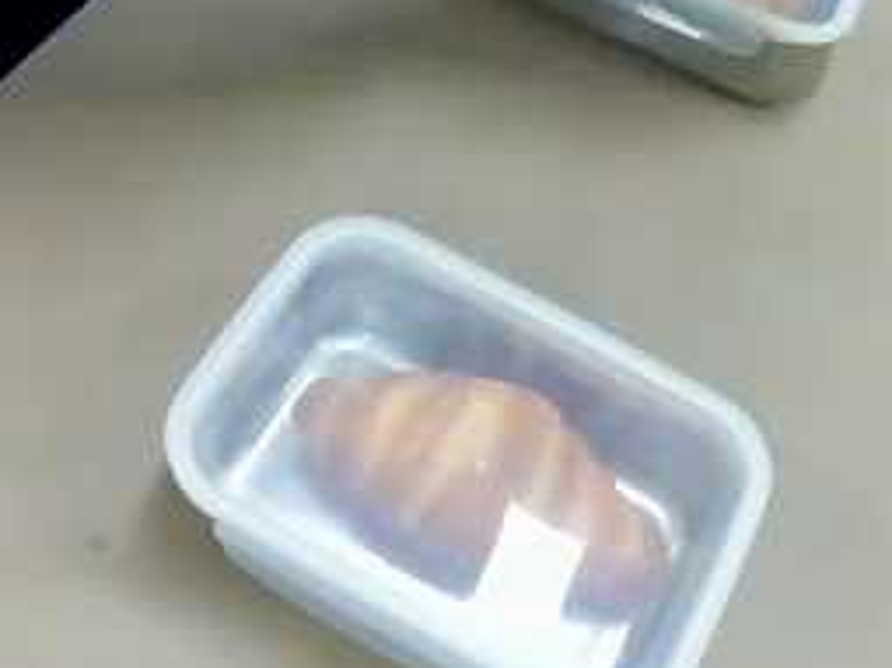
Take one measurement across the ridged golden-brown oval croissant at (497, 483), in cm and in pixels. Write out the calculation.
True size ≈ 13.1 cm
Endpoints: (306, 440), (647, 518)
Size in pixels = sqrt((647 - 306)^2 + (518 - 440)^2) = 350 px
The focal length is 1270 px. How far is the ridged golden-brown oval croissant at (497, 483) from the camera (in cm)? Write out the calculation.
Depth = focal length * true size / size in pixels = 1270 * 13.1 / 350 = 47.5 cm
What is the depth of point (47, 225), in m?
0.50
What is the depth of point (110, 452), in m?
0.46
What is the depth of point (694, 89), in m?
0.62
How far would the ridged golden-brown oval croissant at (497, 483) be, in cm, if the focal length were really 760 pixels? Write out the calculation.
Depth = focal length * true size / size in pixels = 760 * 13.1 / 350 = 28.4 cm
